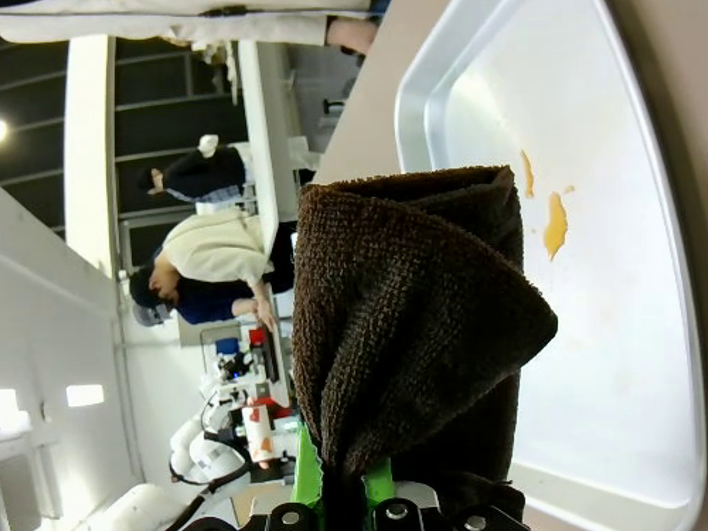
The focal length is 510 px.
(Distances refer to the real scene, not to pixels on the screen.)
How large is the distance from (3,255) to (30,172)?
3.03 metres

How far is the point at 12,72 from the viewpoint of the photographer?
5.42m

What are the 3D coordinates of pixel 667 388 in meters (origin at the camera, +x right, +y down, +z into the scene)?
(0.159, 0.059, 0.222)

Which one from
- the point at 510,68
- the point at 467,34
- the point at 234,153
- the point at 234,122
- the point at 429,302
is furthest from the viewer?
the point at 234,122

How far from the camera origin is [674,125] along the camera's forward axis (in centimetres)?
20.4

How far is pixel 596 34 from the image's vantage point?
0.24m

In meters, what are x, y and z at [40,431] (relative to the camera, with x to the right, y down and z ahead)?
(-2.142, 1.109, 2.955)

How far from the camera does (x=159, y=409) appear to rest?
5.42 m

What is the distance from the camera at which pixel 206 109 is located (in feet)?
21.05

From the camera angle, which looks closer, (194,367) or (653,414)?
(653,414)

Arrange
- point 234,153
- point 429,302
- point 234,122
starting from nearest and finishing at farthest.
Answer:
point 429,302 → point 234,153 → point 234,122

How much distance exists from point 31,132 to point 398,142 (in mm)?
6486

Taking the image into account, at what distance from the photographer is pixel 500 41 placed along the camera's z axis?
1.106 ft

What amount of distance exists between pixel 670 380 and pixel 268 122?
2.05 m

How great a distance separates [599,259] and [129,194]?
642.8cm

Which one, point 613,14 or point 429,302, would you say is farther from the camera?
point 613,14

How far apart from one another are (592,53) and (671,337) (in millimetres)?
156

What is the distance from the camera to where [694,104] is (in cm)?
19.0

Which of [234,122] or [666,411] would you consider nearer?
[666,411]

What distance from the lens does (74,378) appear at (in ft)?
12.67

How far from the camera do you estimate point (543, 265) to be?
331 mm

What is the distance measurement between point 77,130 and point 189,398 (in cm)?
356.1

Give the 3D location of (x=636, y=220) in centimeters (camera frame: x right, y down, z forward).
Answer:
(14.6, -2.5, 24.0)
